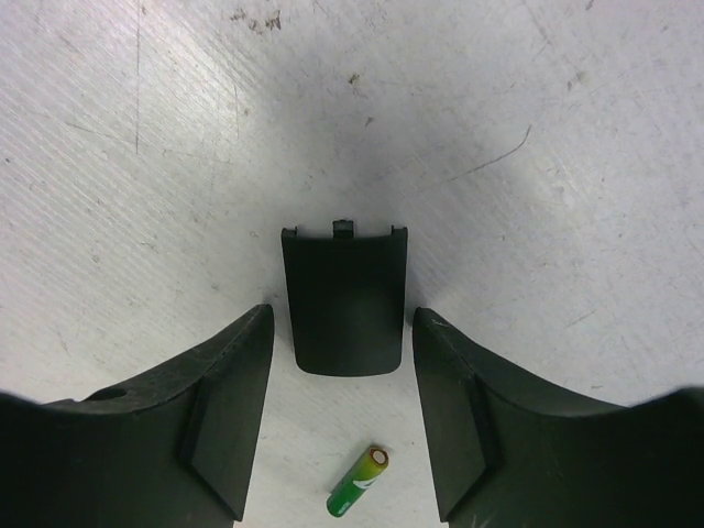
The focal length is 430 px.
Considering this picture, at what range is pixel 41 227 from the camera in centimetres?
13.6

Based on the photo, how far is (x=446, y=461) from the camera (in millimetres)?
100

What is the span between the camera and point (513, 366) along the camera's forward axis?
0.093 metres

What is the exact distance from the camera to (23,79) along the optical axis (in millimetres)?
113

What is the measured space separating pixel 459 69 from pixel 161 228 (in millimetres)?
98

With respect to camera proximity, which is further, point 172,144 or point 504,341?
point 504,341

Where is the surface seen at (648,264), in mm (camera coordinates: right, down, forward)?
(95, 1, 137)

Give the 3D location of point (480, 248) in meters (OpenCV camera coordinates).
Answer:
(0.041, -0.005, 0.135)

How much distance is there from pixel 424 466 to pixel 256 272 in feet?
0.394

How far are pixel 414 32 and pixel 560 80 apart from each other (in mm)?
40

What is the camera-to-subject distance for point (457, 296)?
0.145m

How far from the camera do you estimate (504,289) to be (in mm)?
143

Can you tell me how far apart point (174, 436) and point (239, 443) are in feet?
0.141

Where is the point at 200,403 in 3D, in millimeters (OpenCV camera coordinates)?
(-27, 25, 77)

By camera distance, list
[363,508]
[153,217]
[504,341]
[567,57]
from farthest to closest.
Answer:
[363,508] → [504,341] → [153,217] → [567,57]

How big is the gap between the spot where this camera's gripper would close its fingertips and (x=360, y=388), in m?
0.037

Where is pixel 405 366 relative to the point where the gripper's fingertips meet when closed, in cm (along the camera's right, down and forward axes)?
(2.4, 2.0, 1.3)

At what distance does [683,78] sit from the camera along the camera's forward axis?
109 mm

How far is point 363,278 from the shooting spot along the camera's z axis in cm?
13.6

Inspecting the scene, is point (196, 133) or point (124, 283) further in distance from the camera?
point (124, 283)

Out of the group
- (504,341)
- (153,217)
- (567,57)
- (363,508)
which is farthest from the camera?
(363,508)

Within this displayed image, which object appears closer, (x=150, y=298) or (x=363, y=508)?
(x=150, y=298)

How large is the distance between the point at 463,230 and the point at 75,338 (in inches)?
5.69

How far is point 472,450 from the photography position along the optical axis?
79 millimetres

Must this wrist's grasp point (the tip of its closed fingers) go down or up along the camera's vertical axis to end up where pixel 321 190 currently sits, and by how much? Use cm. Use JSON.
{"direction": "up", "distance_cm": 4.0}

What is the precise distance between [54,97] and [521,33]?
4.82 inches

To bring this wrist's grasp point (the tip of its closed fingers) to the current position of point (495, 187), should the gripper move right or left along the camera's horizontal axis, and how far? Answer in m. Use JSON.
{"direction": "right", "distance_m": 0.045}
